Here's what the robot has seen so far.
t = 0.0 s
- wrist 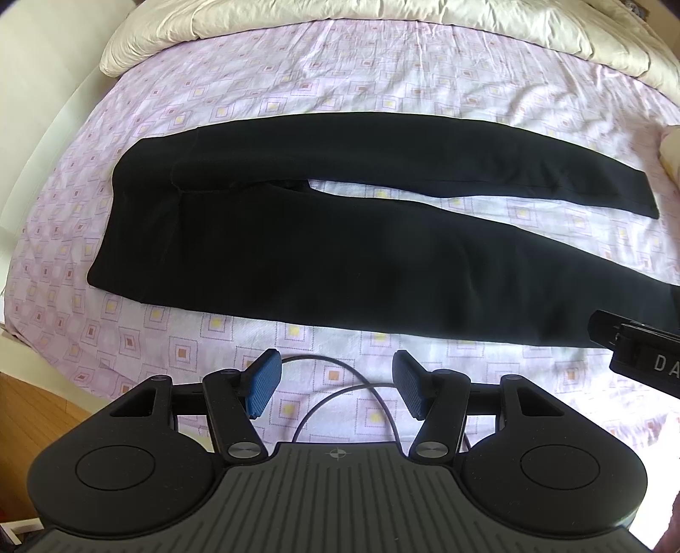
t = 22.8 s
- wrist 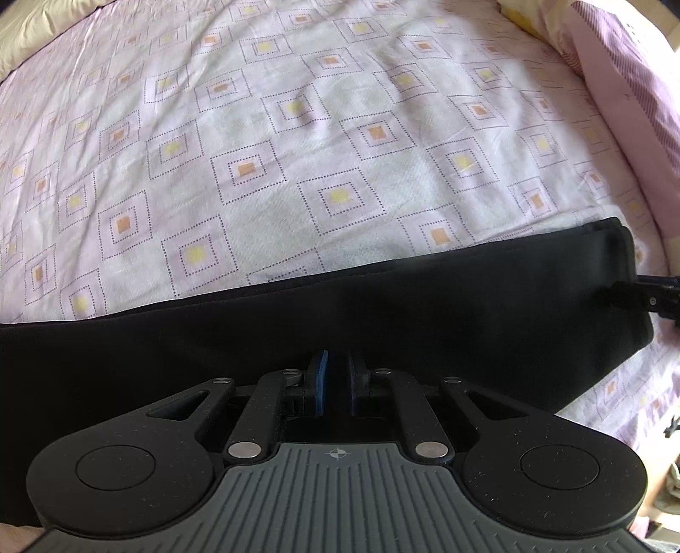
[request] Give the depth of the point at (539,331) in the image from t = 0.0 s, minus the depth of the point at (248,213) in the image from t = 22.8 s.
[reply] 0.090 m
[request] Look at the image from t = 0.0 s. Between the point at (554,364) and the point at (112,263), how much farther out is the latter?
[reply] 0.087 m
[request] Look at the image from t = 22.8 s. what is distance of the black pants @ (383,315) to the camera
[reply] 0.154 m
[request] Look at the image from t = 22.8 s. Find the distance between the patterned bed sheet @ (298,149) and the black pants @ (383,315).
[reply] 0.120 m
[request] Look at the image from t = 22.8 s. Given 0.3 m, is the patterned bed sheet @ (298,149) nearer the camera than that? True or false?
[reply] True
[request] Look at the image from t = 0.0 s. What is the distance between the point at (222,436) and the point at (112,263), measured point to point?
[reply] 0.403 m
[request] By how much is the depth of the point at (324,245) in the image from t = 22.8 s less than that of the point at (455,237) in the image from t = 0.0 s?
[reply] 0.129 m
